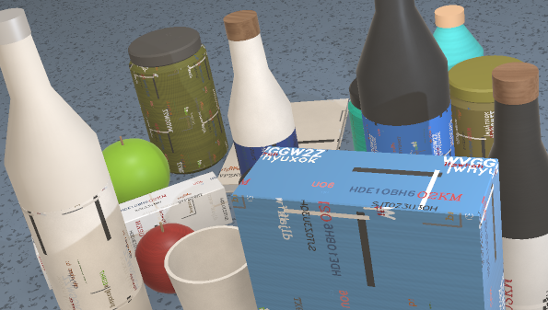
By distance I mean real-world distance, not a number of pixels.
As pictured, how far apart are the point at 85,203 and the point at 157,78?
0.278 m

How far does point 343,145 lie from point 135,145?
0.241 m

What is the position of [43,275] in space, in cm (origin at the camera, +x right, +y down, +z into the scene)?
(-23.4, 12.3, 86.0)

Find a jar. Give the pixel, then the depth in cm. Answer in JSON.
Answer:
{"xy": [179, 98], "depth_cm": 93.5}

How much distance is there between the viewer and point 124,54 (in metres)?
1.360

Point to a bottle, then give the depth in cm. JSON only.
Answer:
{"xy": [67, 199], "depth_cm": 66.5}

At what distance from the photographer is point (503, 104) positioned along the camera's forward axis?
1.842 feet

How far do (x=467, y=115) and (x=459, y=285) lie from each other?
32.1cm

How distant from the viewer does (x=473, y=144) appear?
2.698 ft

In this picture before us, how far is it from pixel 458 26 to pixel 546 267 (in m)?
0.334

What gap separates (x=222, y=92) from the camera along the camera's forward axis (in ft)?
3.838

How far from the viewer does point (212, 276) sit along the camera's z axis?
2.319ft

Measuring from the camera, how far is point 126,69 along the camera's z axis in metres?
1.304

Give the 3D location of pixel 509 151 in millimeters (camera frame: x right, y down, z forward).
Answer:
(161, -3, 575)

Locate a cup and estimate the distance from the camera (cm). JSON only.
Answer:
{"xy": [218, 300], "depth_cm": 64.0}

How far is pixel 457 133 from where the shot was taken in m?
0.832

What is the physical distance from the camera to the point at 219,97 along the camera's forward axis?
1.156 meters
